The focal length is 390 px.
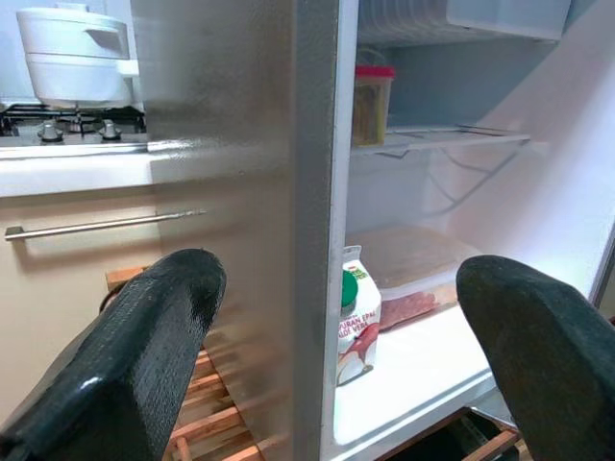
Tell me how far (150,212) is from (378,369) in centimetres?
39.3

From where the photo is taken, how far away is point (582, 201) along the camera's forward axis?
42.7 centimetres

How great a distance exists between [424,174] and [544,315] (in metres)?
0.480

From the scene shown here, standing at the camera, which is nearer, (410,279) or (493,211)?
(410,279)

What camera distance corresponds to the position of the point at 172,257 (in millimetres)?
88

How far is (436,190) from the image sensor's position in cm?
55.1

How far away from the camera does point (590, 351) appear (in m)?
0.060

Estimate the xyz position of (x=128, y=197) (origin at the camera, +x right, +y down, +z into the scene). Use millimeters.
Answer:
(-255, -50, 540)

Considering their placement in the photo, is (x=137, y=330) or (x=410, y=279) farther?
(x=410, y=279)

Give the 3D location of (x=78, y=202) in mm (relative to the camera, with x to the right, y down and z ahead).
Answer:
(-306, -41, 509)

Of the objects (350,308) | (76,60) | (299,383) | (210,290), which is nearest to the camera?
(210,290)

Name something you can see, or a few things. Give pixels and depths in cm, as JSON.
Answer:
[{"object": "white pot", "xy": [71, 61], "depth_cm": 73.8}]

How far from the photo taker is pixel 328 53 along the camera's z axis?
163mm

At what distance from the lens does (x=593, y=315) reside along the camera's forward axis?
6.6 centimetres

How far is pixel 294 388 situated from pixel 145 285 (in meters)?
0.187

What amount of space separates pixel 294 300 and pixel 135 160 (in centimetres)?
40.8

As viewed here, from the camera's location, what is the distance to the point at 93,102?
2.547ft

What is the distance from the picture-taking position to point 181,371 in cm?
7.6
